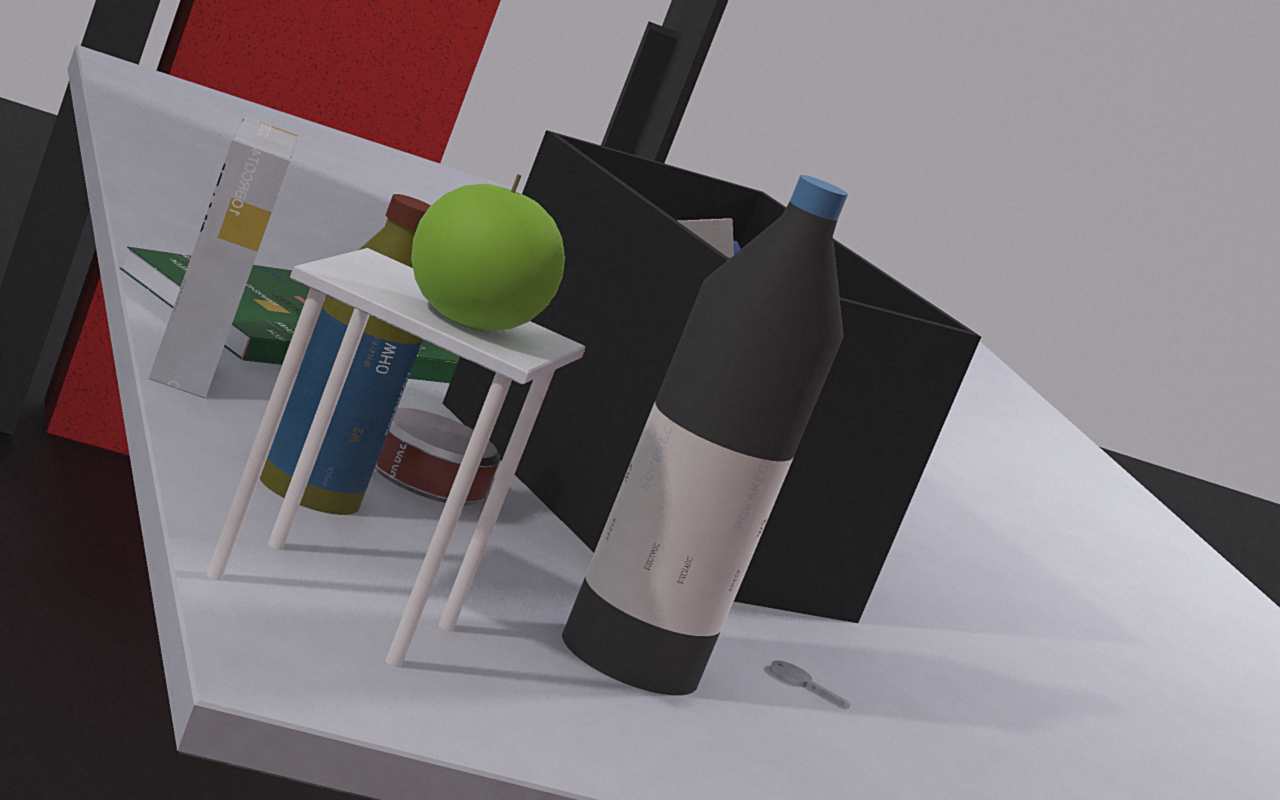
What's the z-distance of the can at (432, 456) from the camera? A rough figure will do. Around 174cm.
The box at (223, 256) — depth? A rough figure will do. 175cm, roughly.
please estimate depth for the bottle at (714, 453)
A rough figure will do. About 153cm.
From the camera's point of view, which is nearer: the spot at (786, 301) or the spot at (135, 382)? Looks like the spot at (786, 301).
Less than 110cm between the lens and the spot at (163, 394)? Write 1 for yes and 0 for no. 0
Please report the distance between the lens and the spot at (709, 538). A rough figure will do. The spot at (709, 538) sits about 154cm away.
